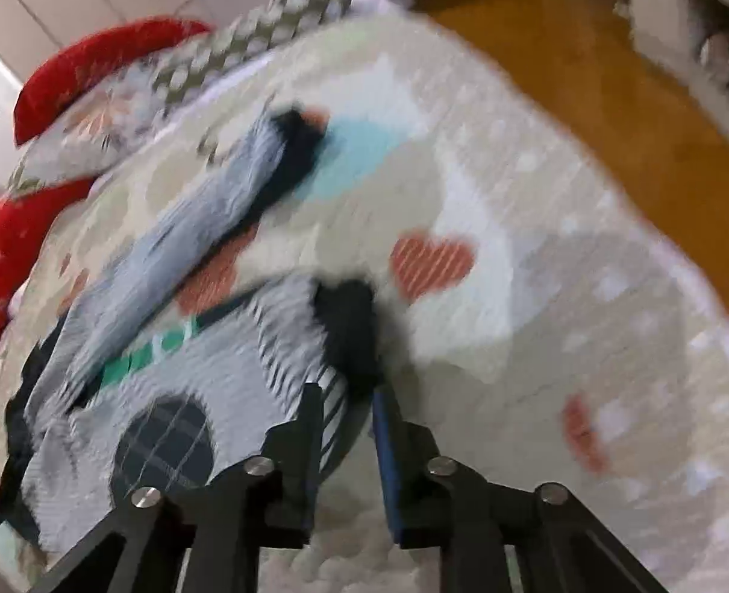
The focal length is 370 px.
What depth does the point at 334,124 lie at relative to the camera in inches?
9.98

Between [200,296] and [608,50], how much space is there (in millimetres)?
1669

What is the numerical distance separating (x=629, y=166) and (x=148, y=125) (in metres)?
1.152

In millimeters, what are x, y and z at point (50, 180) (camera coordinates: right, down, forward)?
(-677, -255, 557)

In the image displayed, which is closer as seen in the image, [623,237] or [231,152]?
[623,237]

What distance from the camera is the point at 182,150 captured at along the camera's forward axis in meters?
0.405

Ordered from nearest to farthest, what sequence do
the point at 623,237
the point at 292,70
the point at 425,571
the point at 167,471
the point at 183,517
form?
the point at 183,517 < the point at 425,571 < the point at 623,237 < the point at 167,471 < the point at 292,70

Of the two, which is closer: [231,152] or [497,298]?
[497,298]

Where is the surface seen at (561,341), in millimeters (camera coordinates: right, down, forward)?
(74, 17, 124)

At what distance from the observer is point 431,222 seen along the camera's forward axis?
0.580ft

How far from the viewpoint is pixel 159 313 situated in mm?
238

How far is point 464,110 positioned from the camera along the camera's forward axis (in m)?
0.215

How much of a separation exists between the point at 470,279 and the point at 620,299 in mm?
66

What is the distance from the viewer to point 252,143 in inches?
9.51

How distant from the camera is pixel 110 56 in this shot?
1.911 ft

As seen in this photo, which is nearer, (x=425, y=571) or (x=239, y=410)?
(x=425, y=571)

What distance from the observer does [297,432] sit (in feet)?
0.304

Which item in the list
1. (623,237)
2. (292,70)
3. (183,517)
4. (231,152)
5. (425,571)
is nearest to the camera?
(183,517)

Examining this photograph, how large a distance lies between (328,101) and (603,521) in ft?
1.050

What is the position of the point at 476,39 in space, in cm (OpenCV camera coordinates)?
(53.4, -117.2, 134.5)

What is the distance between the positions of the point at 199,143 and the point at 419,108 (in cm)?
28.9

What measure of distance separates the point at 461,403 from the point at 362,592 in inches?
3.12

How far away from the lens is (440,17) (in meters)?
1.620
